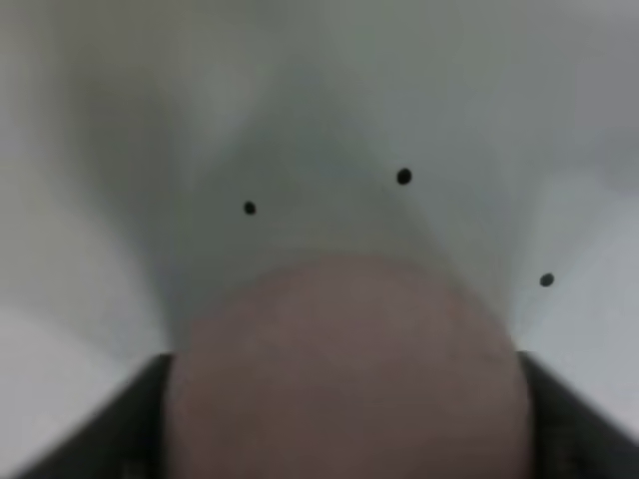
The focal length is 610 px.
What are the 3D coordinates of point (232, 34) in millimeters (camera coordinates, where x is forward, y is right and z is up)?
(104, -15, 35)

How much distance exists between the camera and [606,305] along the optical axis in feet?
0.40

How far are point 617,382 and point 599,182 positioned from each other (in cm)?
4.5

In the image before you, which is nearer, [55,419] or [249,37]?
[249,37]

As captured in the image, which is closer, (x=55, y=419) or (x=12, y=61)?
(x=12, y=61)

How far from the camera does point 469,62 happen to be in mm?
105

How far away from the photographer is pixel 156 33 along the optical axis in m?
0.10

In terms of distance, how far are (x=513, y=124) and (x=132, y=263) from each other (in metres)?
0.08

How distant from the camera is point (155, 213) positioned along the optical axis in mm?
116

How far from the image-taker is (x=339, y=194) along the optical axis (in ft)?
0.38

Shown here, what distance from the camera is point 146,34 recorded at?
104 millimetres

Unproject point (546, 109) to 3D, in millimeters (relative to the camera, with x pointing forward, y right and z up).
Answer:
(107, 39, 23)

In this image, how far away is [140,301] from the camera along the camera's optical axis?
12.3 centimetres

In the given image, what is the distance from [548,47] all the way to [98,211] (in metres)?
0.09

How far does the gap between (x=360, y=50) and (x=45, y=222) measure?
6.7 centimetres

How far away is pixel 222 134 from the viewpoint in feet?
0.36

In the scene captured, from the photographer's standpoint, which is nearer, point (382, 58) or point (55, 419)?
point (382, 58)
